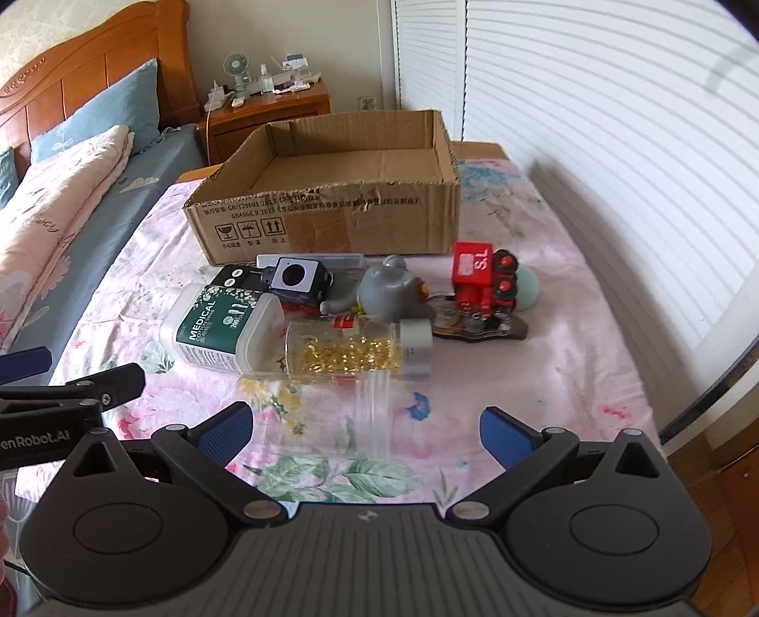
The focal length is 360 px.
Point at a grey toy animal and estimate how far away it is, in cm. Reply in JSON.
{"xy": [388, 294], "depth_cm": 23.2}
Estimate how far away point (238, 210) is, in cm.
28.7
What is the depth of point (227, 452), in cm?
10.5
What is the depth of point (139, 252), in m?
0.39
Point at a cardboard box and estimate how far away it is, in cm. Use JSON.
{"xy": [370, 182], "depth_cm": 26.5}
